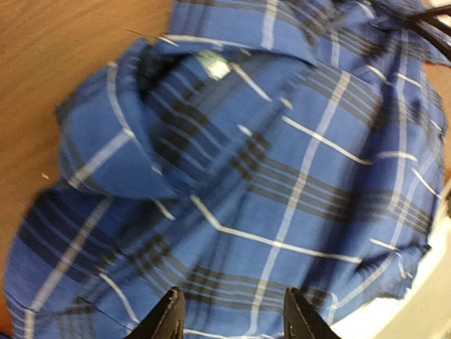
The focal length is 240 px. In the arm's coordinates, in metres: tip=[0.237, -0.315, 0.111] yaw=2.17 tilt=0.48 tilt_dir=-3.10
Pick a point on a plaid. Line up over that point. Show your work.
Plaid: at (252, 179)
Spot straight below the gripper: (204, 242)
Gap right in the image ≈ 0.042 m
Gap up in the image ≈ 0.048 m
Image right, in the arm's axes = (cos(yaw), sin(yaw)) = (cos(2.17), sin(2.17)) = (-0.564, 0.826)
Image up, in the arm's axes = (-sin(yaw), cos(yaw)) = (-0.826, -0.564)
Move = gap right × image right + gap up × image up = 0.042 × (-0.564, 0.826) + 0.048 × (-0.826, -0.564) = (-0.063, 0.008) m
New position = tip + move = (0.237, -0.315) + (-0.063, 0.008) = (0.174, -0.307) m
Length of the move = √((-0.063)² + 0.008²) = 0.064 m
Lined up to begin with (within 0.02 m)? 0.064 ≥ 0.02, so no
